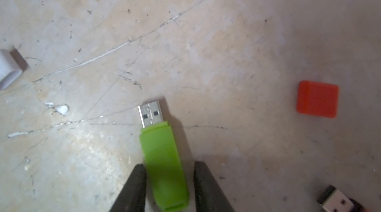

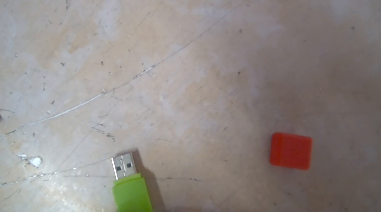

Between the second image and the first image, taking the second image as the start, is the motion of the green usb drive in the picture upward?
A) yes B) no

A

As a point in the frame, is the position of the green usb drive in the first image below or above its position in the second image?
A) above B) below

A

